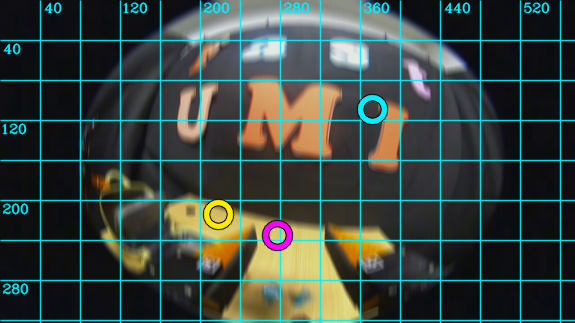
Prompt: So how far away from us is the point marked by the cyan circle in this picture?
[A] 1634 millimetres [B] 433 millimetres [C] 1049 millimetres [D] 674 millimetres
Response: [B] 433 millimetres

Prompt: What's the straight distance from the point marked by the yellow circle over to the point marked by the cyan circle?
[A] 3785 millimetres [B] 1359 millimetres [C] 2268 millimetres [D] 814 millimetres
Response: [D] 814 millimetres

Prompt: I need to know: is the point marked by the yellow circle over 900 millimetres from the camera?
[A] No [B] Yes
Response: [A] No

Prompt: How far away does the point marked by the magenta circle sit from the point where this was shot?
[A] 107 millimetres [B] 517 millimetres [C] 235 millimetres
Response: [B] 517 millimetres

